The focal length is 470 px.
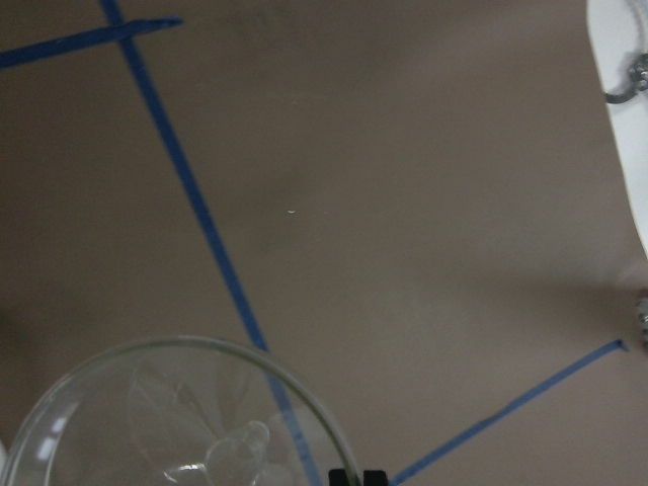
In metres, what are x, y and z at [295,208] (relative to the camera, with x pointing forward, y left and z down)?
(0.356, 0.022, -0.028)

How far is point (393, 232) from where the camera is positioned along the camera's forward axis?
38.5cm

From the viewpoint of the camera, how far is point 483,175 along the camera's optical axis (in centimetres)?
40.9

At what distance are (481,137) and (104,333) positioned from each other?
1.096ft

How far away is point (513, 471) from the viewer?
0.446 metres

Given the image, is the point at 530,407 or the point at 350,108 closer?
the point at 350,108

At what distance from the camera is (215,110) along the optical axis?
330 mm

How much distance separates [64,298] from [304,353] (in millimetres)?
173

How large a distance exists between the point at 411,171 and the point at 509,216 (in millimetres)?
107

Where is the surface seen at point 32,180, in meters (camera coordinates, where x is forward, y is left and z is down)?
(0.296, 0.184, -0.041)

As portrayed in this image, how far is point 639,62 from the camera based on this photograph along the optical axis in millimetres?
585

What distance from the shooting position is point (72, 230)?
306 millimetres

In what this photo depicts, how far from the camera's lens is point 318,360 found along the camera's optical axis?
0.372m

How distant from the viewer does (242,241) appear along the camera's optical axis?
34.4 cm

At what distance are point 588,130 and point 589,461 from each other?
33.1 cm

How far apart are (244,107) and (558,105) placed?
11.31 inches

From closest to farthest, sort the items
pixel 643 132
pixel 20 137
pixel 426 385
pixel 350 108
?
pixel 20 137
pixel 350 108
pixel 426 385
pixel 643 132

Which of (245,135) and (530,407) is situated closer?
(245,135)

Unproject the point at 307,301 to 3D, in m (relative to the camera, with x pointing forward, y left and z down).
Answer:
(0.365, 0.013, 0.044)

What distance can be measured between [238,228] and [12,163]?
0.146 m

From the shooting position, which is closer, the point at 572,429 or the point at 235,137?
the point at 235,137

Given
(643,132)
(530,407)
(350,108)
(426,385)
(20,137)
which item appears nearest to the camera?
(20,137)

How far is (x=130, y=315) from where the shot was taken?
1.056 feet
